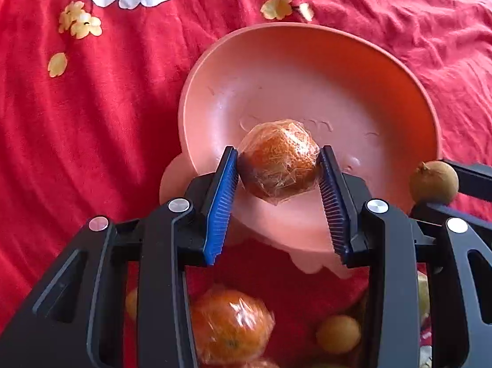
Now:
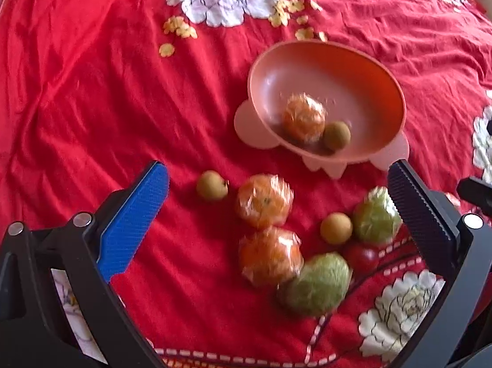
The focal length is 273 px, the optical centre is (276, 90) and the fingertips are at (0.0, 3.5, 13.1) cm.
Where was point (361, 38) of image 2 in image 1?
[363, 9]
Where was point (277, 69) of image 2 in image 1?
[234, 78]
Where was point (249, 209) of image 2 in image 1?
[208, 360]
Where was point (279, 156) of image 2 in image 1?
[247, 251]
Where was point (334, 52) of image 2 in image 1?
[326, 40]
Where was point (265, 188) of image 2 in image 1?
[228, 327]
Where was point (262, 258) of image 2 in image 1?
out of view
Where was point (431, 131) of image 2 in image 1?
[464, 158]
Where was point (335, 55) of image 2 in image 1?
[328, 44]
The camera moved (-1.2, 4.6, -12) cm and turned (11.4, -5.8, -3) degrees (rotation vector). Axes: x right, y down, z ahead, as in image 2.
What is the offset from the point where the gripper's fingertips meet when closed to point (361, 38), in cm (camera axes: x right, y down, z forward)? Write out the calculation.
Same point in image 1: (363, 9)
Lens distortion: small
With the camera's turn undone = (363, 9) rotated by (-11.4, 5.8, 3) degrees = (394, 69)
Shift in x = 394 - 361 = 33 px
Pixels from centre = 394 - 276 = 118 px
Depth = (focal length * move right - pixels from centre * move ahead) / shift = (273 * (-1.2) - 118 * (-12)) / 33 = (-327.6 - (-1416)) / 33 = 1088.4 / 33 = 33.0 cm
Right of the camera: about 10.9 cm
Down from the camera: about -6.6 cm
From the fingertips = (right, down, depth) - fingertips = (10.9, -6.6, 33.0) - (0.0, 3.5, 13.1) = (10.9, -10.1, 19.9) cm
Would the fingertips close on that exact spot? no
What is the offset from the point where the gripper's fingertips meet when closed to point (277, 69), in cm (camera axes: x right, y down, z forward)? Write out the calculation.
Same point in image 1: (234, 78)
Lens distortion: small
With the camera's turn undone = (234, 78) rotated by (-11.4, 5.8, 3) degrees = (261, 131)
Shift in y = 131 - 69 = 62 px
Pixels from centre = 131 - 90 = 41 px
Depth = (focal length * move down - pixels from centre * move ahead) / shift = (273 * 4.6 - 41 * (-12)) / 62 = (1255.8 - (-492)) / 62 = 1747.8 / 62 = 28.2 cm
Right of the camera = (x - centre x) * depth / focal length = (277 - 276) * 28.2 / 273 = 0.1 cm
Down from the camera = (y - centre y) * depth / focal length = (69 - 90) * 28.2 / 273 = -2.2 cm
From the fingertips = (right, down, depth) - fingertips = (0.1, -2.2, 28.2) - (0.0, 3.5, 13.1) = (0.1, -5.7, 15.1) cm
Would the fingertips close on that exact spot? no
